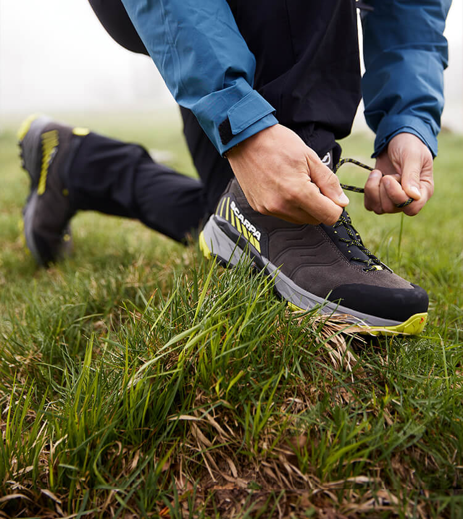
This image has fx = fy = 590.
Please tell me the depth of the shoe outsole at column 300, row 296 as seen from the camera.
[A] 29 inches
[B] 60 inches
[A] 29 inches
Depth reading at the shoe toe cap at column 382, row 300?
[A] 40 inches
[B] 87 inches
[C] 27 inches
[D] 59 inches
[C] 27 inches
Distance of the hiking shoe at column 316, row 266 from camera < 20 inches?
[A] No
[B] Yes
[A] No
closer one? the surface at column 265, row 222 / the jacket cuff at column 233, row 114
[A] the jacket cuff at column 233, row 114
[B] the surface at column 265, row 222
[A] the jacket cuff at column 233, row 114
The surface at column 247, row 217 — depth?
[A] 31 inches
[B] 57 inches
[A] 31 inches
